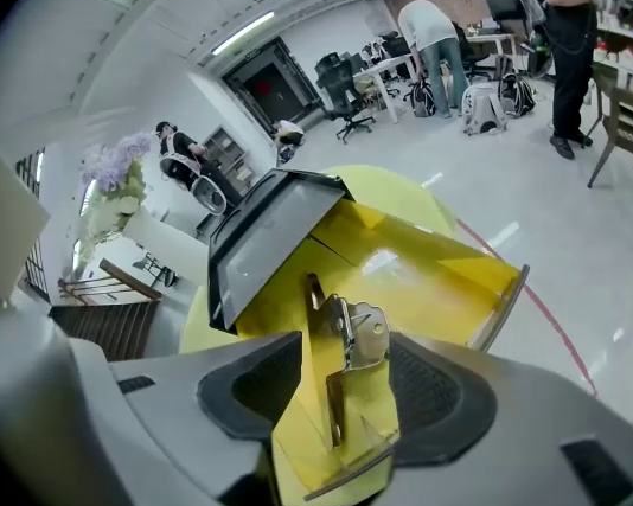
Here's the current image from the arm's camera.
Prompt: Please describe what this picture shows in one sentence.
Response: A gripper with dark pads is positioned at an open yellow container with a metal latch, in a bright room with several people, chairs, desks and bags in the background.

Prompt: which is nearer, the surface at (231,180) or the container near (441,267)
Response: the container near (441,267)

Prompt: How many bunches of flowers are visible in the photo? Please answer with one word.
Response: One

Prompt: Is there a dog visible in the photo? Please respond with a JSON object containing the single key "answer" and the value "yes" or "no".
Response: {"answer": "no"}

